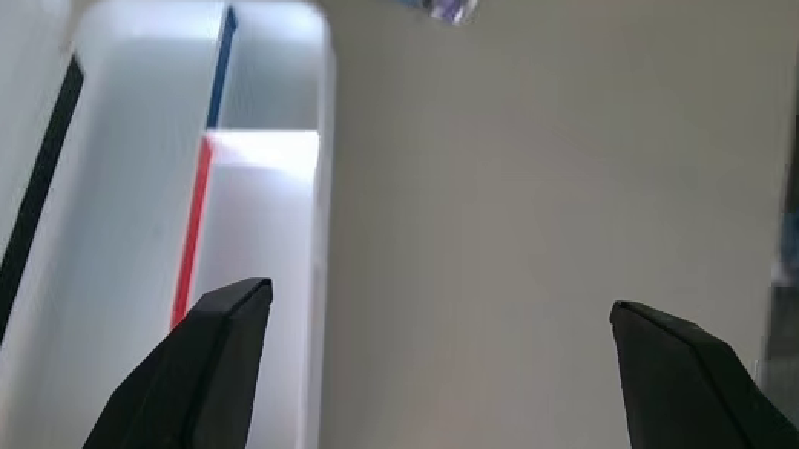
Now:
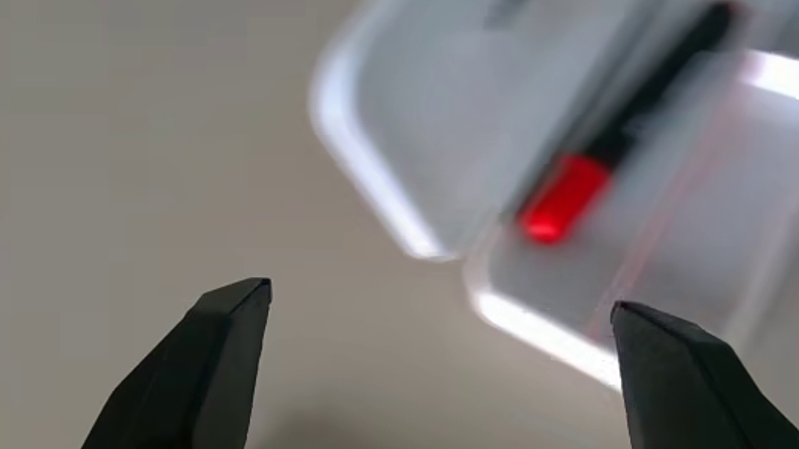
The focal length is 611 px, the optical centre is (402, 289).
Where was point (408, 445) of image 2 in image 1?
out of view
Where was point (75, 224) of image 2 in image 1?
out of view
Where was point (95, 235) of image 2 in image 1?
out of view
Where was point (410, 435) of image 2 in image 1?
out of view
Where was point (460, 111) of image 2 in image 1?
out of view
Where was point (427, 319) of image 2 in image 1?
out of view
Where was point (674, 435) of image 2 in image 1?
on the gripper
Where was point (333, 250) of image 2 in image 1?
out of view
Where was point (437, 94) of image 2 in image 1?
out of view
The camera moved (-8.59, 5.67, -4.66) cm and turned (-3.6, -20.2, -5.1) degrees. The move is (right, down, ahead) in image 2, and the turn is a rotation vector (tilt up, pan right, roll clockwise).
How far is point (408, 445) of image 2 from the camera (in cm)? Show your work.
Same point in image 1: out of view, so can't triangulate
Depth by eye ≈ 20.5 cm
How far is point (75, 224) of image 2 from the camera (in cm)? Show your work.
Same point in image 1: out of view, so can't triangulate
Depth by eye ≈ 29.1 cm
